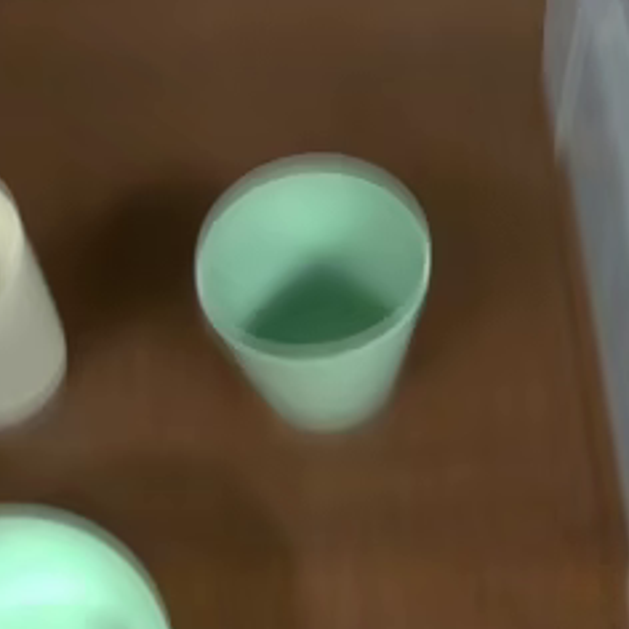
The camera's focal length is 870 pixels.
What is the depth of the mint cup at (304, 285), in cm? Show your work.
Physical span: about 7.9 cm
Edge pixels: (198, 250), (415, 323)
Span in the image = sqrt((415 - 198)^2 + (323 - 250)^2) = 229 px
Depth = focal length * physical span / span in the image = 870 * 7.9 / 229 = 30.0 cm
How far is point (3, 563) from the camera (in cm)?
30.0
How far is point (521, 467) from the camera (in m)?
0.343
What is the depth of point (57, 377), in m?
0.355
